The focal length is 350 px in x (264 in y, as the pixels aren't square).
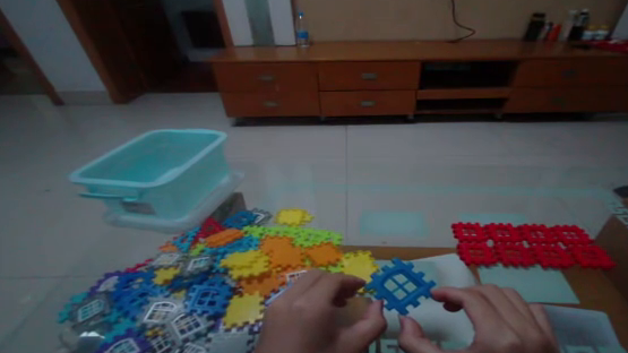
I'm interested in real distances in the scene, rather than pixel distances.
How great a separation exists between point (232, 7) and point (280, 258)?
1.937m

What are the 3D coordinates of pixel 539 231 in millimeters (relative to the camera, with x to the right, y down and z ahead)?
(382, 124, 554)

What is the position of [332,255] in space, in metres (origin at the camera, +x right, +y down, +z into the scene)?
(0.031, 0.161, 0.545)

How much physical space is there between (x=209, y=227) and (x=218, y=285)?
17.7cm

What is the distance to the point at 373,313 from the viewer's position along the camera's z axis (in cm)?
30.0

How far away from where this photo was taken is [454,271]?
662 mm

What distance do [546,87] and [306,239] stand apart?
181.4cm

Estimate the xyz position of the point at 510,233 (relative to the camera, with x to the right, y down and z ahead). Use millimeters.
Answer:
(330, 126, 555)

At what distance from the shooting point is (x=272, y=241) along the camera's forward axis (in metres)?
0.580

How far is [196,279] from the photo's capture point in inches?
20.22

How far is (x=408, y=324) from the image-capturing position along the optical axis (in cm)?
29.3

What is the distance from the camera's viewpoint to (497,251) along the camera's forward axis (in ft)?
1.724

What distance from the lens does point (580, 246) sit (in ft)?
1.693

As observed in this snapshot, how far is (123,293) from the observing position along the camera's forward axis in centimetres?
52.2

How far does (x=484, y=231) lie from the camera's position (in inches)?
22.15
